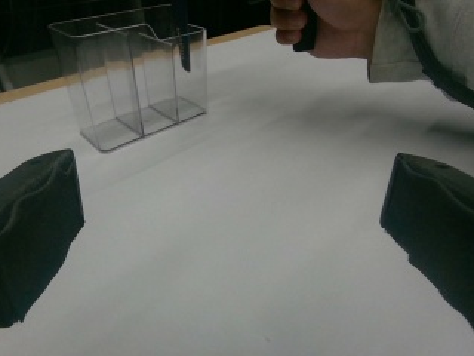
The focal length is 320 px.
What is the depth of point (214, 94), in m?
0.402
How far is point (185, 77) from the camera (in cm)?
31.4
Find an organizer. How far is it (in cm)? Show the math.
Location: (135, 92)
Edge pixels: (69, 90), (205, 51)
Size in pixels = √((205 - 69)² + (90 - 51)²) = 141 px
Physical size ≈ 13.2 cm
Distance from the camera = focal length × physical size / size in pixels = 320 × 13.2 / 141 = 30.0 cm
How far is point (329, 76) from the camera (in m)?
0.446
